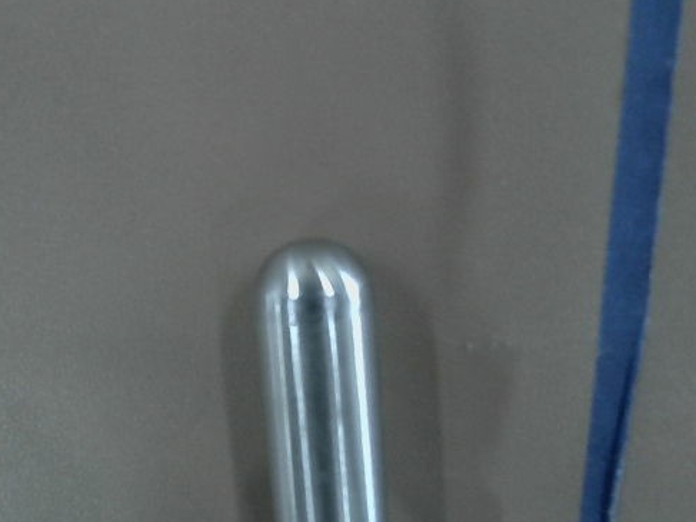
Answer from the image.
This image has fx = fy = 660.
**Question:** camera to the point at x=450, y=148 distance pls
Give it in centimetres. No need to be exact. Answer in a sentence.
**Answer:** I'd say 14 cm.

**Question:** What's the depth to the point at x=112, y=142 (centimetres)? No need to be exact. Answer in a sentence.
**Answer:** I'd estimate 14 cm.

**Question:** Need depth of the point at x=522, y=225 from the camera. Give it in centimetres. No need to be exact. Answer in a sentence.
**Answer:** Its depth is about 14 cm.

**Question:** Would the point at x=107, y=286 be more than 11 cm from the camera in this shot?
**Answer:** yep

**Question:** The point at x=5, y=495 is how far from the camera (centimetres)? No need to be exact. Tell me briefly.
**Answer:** Close to 16 cm.

